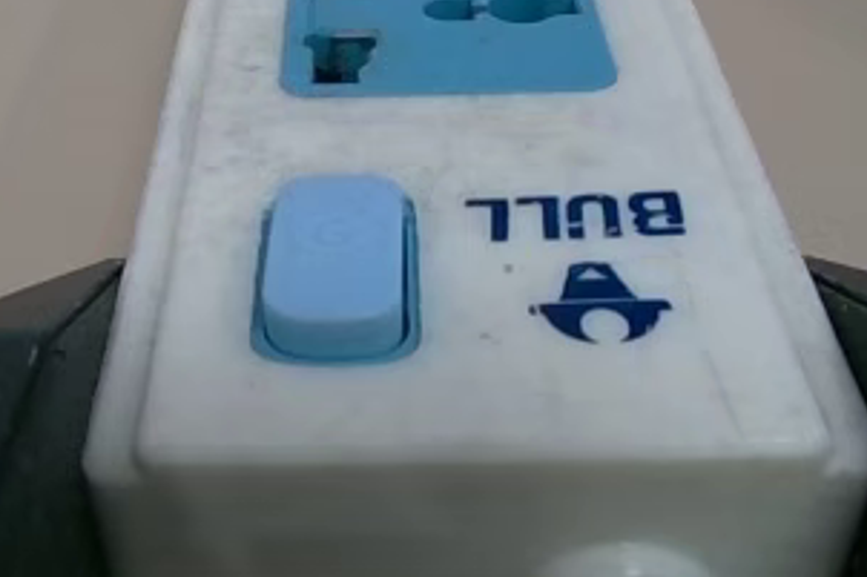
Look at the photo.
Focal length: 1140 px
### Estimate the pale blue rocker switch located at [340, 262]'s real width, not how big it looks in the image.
0.011 m

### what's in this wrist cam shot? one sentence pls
A close-up of a scuffed white BULL power strip with a light blue switch and part of a blue socket panel, seen upside down, with dark gripper-like parts at both sides.

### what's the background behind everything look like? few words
plain beige-brown surface

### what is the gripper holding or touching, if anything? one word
unclear

